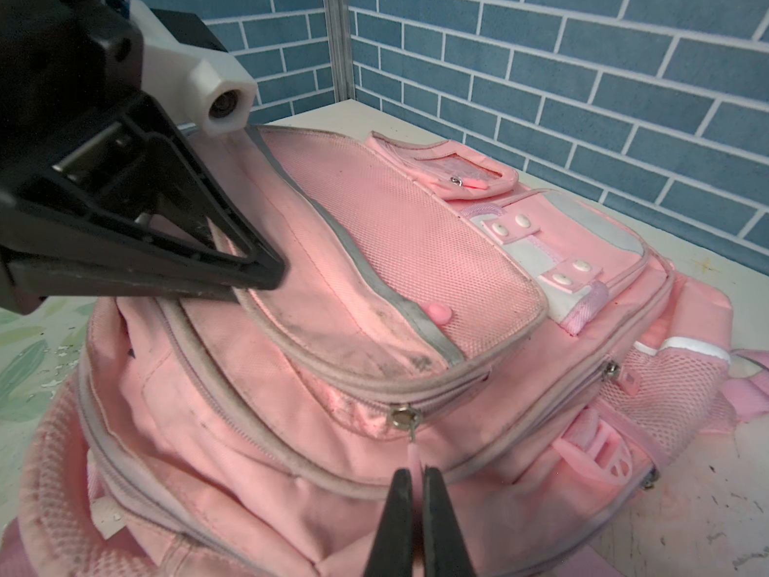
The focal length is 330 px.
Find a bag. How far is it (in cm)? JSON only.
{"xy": [472, 315], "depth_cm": 16.7}
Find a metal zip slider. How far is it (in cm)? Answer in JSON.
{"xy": [404, 416], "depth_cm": 12.2}
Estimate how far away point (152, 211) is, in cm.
14.4
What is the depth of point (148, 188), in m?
0.13
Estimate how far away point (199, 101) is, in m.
0.16
